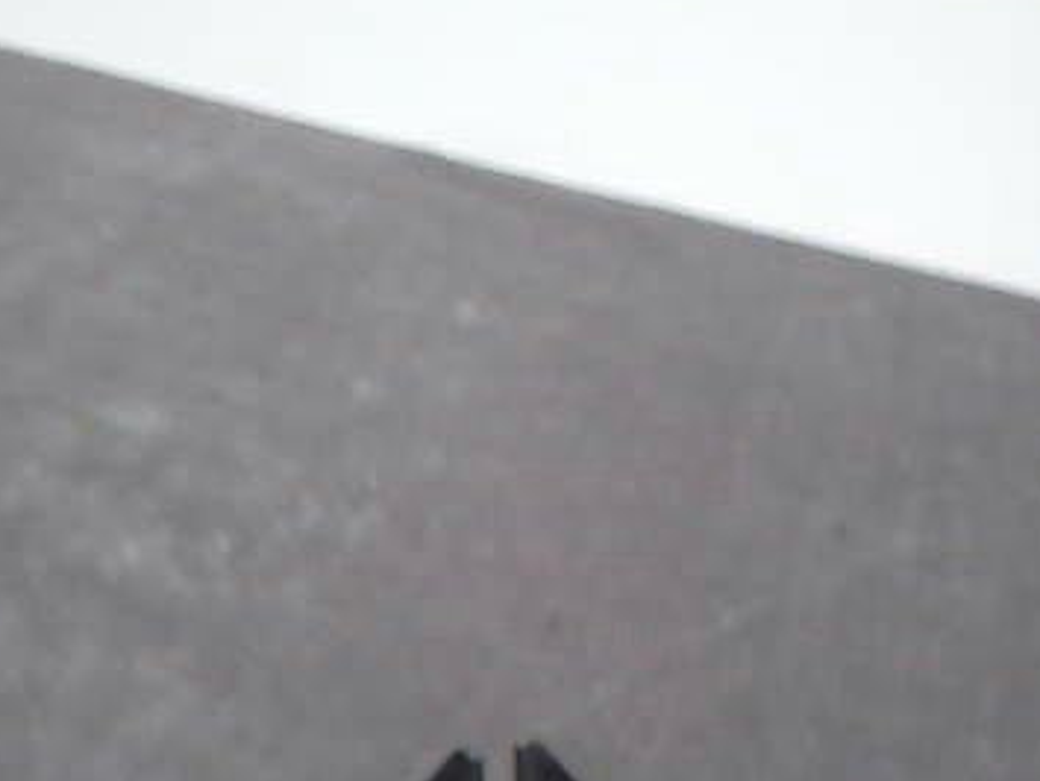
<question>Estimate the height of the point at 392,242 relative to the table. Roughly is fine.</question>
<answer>0 cm</answer>
